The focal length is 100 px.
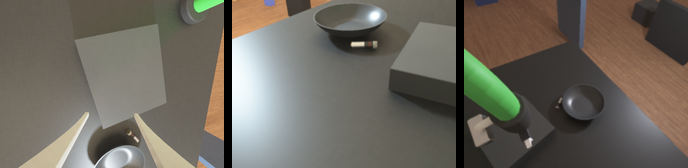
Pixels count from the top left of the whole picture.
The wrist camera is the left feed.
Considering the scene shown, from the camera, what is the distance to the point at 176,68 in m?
0.317

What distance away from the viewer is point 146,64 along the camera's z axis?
0.241 m

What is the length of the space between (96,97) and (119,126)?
5.33 inches

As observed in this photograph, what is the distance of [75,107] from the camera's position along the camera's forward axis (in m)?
0.254

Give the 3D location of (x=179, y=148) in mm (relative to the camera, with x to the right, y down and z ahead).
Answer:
(271, 260, 396)

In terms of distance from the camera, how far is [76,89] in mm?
246

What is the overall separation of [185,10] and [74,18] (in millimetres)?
290

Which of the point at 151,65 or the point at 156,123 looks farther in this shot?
the point at 156,123

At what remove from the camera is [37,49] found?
0.211 metres

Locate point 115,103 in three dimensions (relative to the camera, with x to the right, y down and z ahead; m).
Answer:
(0.009, 0.047, 0.238)

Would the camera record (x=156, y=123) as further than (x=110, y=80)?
Yes

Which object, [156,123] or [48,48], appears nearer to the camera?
[48,48]

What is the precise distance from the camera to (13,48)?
0.658ft

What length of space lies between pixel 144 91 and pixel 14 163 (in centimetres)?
35.1

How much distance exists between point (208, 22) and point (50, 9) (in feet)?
1.473

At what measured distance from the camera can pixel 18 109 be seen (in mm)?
222

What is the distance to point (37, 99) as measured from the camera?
8.97 inches
